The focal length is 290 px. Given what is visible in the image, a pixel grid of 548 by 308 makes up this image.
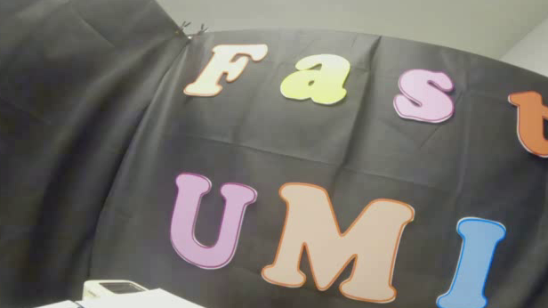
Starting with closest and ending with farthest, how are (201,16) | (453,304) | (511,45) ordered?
(453,304) < (511,45) < (201,16)

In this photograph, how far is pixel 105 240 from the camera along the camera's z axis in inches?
36.93

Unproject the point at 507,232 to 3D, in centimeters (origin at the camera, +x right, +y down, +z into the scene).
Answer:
(64.6, 23.0, 57.2)

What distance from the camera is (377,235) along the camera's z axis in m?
0.689

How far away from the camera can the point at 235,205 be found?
84.0 cm

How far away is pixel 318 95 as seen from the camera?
0.927m

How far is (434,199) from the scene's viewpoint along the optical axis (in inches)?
26.88

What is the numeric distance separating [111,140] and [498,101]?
1.424 metres

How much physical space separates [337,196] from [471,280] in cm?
47.2

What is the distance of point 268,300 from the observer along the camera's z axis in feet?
2.306

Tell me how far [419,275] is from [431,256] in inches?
2.60

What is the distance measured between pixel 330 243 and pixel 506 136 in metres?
0.675

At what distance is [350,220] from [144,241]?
27.41 inches

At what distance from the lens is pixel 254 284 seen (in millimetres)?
732

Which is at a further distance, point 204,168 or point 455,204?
point 204,168

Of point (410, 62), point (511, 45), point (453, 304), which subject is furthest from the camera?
point (511, 45)

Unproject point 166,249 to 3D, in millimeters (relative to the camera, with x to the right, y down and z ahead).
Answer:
(-366, 335, 847)

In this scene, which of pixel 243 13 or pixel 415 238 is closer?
pixel 415 238

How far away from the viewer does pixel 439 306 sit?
56.0 cm

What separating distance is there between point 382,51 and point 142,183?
40.60 inches

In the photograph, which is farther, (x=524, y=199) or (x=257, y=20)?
(x=257, y=20)

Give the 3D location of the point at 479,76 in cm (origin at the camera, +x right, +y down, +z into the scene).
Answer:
(70.4, -35.5, 80.1)

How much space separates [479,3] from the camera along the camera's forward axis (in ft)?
4.960
